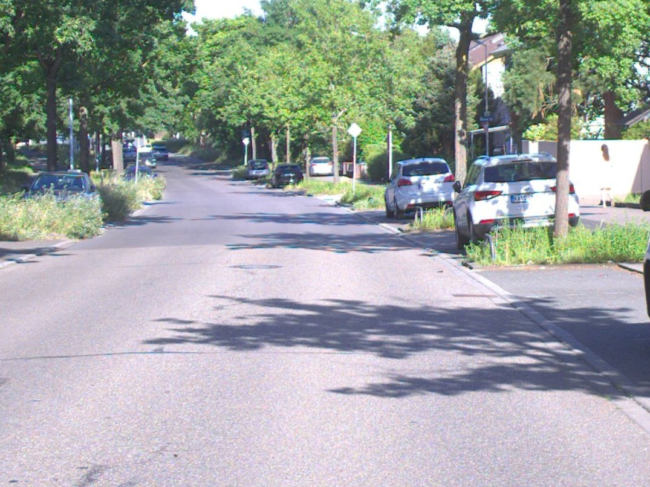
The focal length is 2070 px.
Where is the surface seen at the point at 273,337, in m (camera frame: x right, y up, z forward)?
(-0.44, -0.81, 18.02)

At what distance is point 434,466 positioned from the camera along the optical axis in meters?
10.4

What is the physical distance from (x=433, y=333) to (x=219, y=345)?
2.28 metres

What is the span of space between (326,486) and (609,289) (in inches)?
577

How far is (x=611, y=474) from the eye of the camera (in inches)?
403

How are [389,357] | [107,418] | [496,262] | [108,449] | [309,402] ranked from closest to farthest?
[108,449] → [107,418] → [309,402] → [389,357] → [496,262]

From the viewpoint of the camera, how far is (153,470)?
33.7ft

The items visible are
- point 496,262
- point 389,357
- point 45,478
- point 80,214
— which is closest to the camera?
point 45,478

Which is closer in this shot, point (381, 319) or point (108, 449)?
point (108, 449)

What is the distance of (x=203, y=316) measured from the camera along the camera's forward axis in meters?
20.2

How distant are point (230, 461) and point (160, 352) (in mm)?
5947

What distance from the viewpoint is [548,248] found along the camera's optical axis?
30.2 meters

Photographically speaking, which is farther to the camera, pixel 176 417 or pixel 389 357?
pixel 389 357

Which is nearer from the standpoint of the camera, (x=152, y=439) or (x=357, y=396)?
(x=152, y=439)

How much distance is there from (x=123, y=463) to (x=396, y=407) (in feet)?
9.42

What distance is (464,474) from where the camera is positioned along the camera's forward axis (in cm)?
1017

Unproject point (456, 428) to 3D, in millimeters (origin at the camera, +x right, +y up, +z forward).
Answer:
(753, -1055, 11898)

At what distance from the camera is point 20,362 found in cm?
1632

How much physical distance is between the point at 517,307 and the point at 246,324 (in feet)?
10.9

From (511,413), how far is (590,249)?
16.7 meters

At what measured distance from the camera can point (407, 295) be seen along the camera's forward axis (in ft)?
76.7

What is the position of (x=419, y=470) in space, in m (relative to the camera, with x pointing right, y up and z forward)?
(0.47, -1.12, 10.30)

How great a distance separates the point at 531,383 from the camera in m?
14.4
